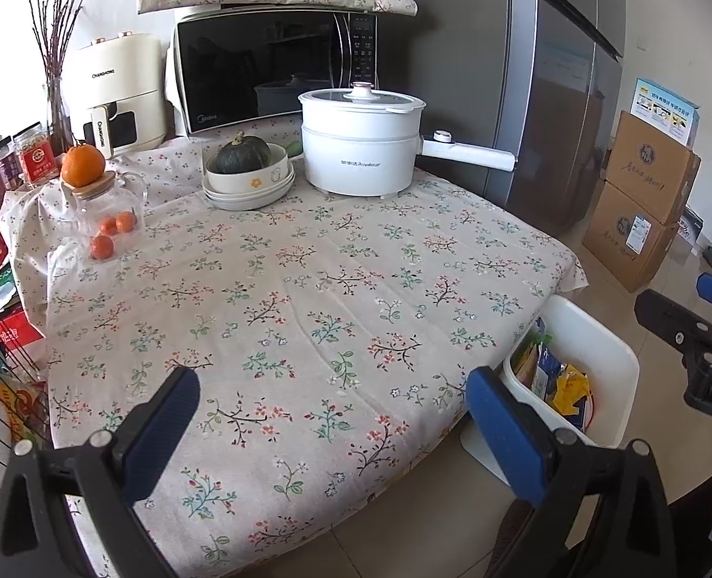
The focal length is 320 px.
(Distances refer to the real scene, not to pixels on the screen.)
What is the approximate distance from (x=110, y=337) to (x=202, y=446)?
195mm

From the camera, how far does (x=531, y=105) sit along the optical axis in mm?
521

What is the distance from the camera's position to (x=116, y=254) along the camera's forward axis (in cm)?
41.7

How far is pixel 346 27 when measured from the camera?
52.2 centimetres

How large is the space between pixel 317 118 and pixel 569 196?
0.959 m

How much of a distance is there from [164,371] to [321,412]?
6.60 inches

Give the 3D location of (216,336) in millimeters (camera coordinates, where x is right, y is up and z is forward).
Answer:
(-151, -52, 322)

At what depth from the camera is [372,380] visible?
0.296 meters

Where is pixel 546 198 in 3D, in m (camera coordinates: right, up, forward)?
(0.582, 0.265, 0.811)

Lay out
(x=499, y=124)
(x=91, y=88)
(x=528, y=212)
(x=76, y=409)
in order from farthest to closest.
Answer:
1. (x=528, y=212)
2. (x=499, y=124)
3. (x=91, y=88)
4. (x=76, y=409)

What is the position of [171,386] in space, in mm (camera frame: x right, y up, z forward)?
(-58, -32, 86)

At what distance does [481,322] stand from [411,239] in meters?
0.179

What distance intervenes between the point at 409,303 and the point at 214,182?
37.9 centimetres

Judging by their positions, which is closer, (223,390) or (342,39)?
(223,390)

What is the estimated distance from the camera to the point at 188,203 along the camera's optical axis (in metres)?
0.545

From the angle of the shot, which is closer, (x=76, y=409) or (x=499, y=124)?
(x=76, y=409)

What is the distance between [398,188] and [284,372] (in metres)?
0.409

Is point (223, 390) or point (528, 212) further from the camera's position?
point (528, 212)

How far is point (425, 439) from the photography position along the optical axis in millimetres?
270

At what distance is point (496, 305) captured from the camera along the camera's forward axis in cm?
37.3

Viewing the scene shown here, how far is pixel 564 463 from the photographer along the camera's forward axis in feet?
0.191

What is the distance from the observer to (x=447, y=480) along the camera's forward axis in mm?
484

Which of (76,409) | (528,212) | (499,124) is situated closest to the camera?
(76,409)
